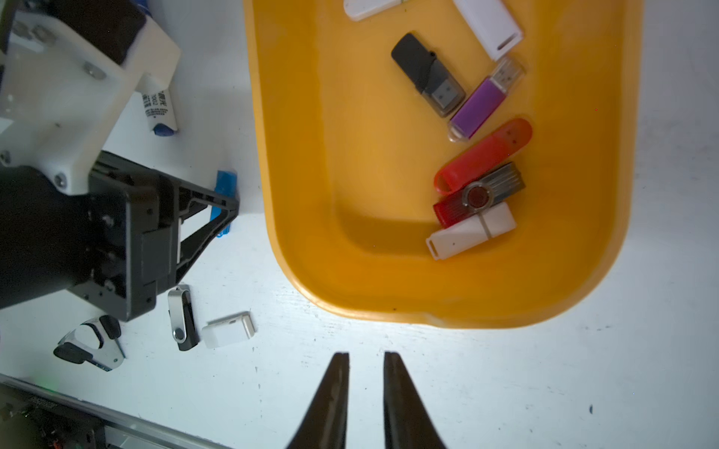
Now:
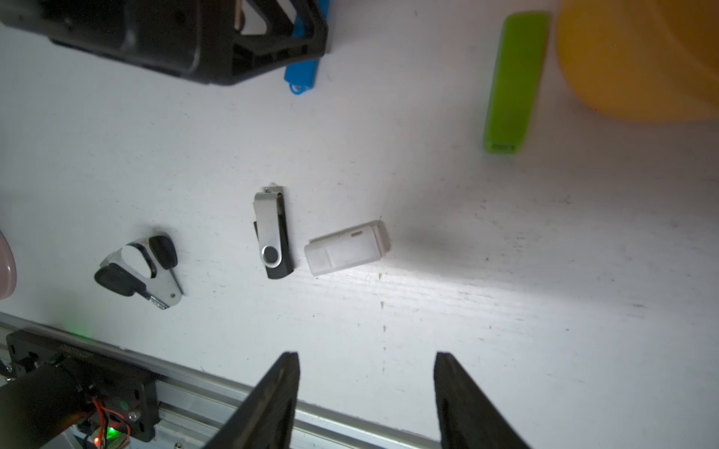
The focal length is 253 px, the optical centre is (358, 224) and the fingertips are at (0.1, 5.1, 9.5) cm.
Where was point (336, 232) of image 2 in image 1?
[223, 318]
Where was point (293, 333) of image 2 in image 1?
[201, 389]
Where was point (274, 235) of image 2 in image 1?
[181, 320]
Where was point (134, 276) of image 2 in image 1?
[84, 350]
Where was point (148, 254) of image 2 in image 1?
[97, 329]
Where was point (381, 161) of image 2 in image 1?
[246, 273]
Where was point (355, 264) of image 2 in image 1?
[234, 342]
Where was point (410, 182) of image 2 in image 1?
[265, 287]
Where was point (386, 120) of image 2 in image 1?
[248, 248]
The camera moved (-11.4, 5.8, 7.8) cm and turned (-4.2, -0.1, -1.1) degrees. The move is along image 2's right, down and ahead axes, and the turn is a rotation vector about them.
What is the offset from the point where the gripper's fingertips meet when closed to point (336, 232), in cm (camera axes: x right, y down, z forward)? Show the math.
Match in image 1: (223, 318)
Lens distortion: small
With the camera's turn undone = (223, 318) rotated by (4.2, 0.1, 1.1) degrees = (225, 295)
Disparity in x = 225 - 336 = -111 px
Pixels from centre = 225 - 358 = -133 px
Depth = (focal length * move right - pixels from centre * move ahead) / disparity = (253 * (-11.4) - (-133) * 7.8) / (-111) = (-2884.2 - (-1037.4)) / (-111) = -1846.8 / (-111) = 16.6 cm
Right of the camera = (x - centre x) * depth / focal length = (336 - 358) * 16.6 / 253 = -1.4 cm
Down from the camera = (y - centre y) * depth / focal length = (232 - 224) * 16.6 / 253 = 0.5 cm
From the fingertips = (right, down, depth) - fingertips = (-1.4, 0.5, 16.6) - (0.1, 5.1, 9.5) = (-1.5, -4.6, 7.1) cm
Is that point where the fingertips would close? no
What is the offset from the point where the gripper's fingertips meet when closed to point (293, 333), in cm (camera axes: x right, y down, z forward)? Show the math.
Match in image 1: (201, 389)
Lens distortion: small
With the camera's turn undone = (201, 389) rotated by (4.2, 0.1, 1.1) degrees = (205, 361)
Disparity in x = 205 - 293 = -88 px
Pixels from centre = 205 - 358 = -153 px
Depth = (focal length * move right - pixels from centre * move ahead) / disparity = (253 * (-11.4) - (-153) * 7.8) / (-88) = (-2884.2 - (-1193.4)) / (-88) = -1690.8 / (-88) = 19.2 cm
Right of the camera: about -4.9 cm
Down from the camera: about 7.8 cm
From the fingertips = (right, down, depth) - fingertips = (-4.9, 7.8, 19.2) - (0.1, 5.1, 9.5) = (-5.0, 2.7, 9.7) cm
Is that point where the fingertips would close? no
